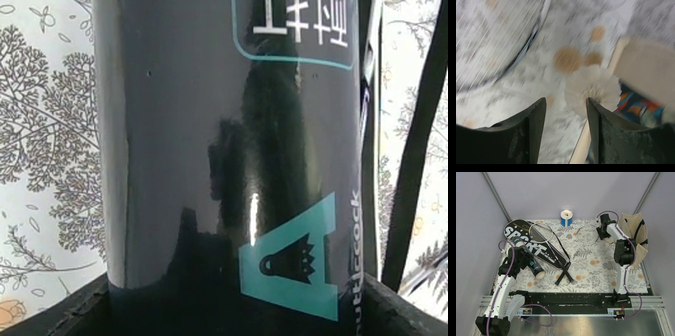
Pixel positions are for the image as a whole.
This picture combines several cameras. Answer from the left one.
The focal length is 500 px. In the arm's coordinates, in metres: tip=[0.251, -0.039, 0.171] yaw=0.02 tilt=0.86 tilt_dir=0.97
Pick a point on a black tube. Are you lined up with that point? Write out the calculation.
Black tube: pixel (218, 99)
Spot straight below the gripper: (238, 283)
Offset right in the image ~ -0.028 m
Offset up in the image ~ 0.052 m
Image right, in the arm's axes = (cos(yaw), sin(yaw)) = (cos(0.02), sin(0.02)) = (1.000, 0.020)
Image up, in the arm's axes = (-sin(yaw), cos(yaw)) = (-0.020, 1.000)
Move = offset right * image right + offset up * image up = -0.028 * (1.000, 0.020) + 0.052 * (-0.020, 1.000) = (-0.029, 0.051) m
New position = tip + move = (0.251, -0.039) + (-0.029, 0.051) = (0.222, 0.012) m
Length of the move = sqrt((-0.029)**2 + 0.051**2) = 0.059 m
Lined up (within 0.02 m)? 0.059 >= 0.02, so no
